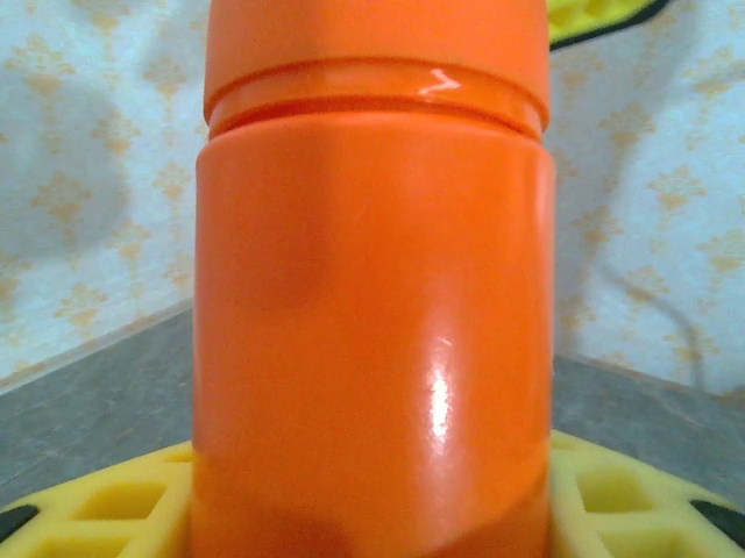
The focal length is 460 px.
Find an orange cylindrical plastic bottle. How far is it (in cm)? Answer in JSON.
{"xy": [376, 169], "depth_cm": 4.9}
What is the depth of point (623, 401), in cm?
50.5
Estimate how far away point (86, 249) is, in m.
0.507
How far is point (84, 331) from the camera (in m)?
0.527
